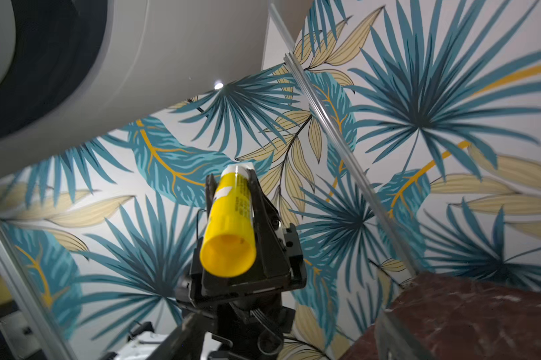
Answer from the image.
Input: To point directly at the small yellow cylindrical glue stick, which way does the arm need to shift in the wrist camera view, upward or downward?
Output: up
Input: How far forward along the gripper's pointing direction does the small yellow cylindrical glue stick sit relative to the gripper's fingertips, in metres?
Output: approx. 0.023 m
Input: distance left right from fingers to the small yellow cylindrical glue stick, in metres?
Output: left by 0.030 m
